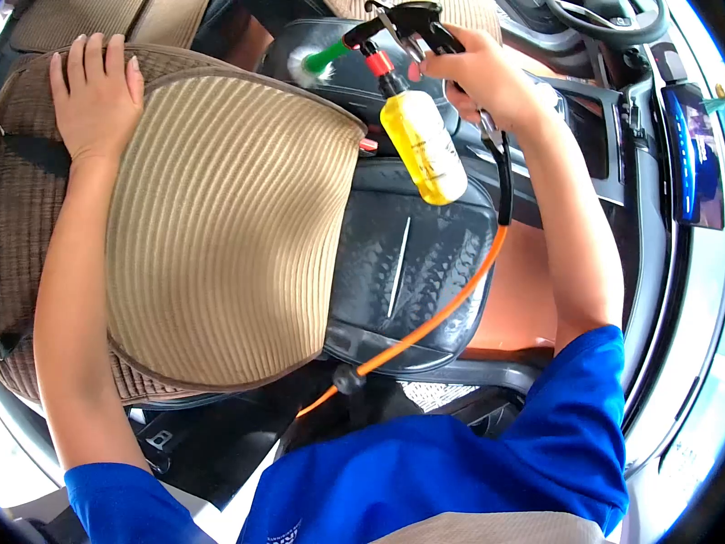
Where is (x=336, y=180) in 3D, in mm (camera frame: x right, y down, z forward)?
(-46, -167, 490)

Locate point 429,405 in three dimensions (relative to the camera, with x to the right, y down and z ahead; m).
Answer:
(0.414, 0.810, 1.523)

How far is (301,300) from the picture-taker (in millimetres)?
563

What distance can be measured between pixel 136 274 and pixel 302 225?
31.2 cm

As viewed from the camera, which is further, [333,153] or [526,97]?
[333,153]

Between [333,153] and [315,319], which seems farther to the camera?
[315,319]

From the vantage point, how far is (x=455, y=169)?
0.324 metres

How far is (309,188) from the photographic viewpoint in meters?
0.457

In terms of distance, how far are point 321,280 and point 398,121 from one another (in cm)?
39.6

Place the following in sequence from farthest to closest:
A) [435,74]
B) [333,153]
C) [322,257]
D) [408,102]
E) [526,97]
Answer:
[322,257], [333,153], [408,102], [435,74], [526,97]

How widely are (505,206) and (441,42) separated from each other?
17.3 cm

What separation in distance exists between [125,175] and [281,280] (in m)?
0.347

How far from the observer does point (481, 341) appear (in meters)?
1.071

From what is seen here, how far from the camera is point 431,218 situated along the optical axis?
60.6 centimetres

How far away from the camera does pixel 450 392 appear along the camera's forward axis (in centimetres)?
149.5

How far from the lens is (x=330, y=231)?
0.582 metres

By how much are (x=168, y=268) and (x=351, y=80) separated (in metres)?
0.408

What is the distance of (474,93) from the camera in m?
0.164

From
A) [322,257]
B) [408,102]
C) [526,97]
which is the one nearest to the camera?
[526,97]

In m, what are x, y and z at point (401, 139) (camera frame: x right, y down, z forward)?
(0.048, -0.155, 0.300)

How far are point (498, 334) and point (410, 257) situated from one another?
27.19 inches

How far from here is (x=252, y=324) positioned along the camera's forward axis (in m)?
0.449

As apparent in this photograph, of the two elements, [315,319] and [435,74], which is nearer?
[435,74]
